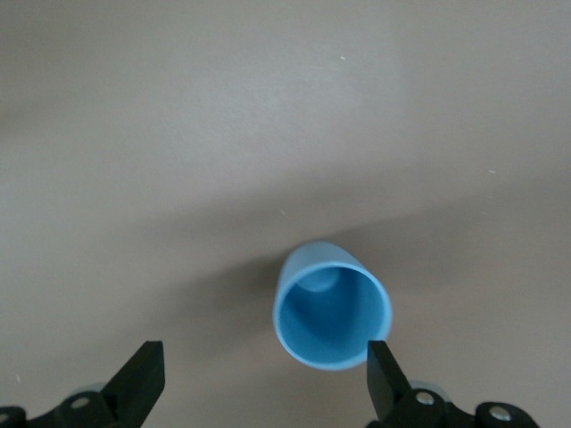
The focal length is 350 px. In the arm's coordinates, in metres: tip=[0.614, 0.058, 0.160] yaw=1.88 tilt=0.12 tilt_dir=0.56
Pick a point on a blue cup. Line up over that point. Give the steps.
Blue cup: pixel (332, 307)
Spot straight below the gripper: (271, 246)
Gap right in the image ≈ 0.054 m
Gap up in the image ≈ -0.051 m
Image right, in the arm's axes = (cos(yaw), sin(yaw)) = (cos(1.88), sin(1.88)) = (-0.304, 0.953)
Image up, in the arm's axes = (-sin(yaw), cos(yaw)) = (-0.953, -0.304)
Move = gap right · image right + gap up · image up = 0.054 · (-0.304, 0.953) + (-0.051) · (-0.953, -0.304) = (0.032, 0.067) m
Target = tip + move = (0.614, 0.058) + (0.032, 0.067) = (0.646, 0.125) m
Length of the move = √(0.032² + 0.067²) = 0.074 m
Lined up already (within 0.02 m)? 0.074 ≥ 0.02, so no
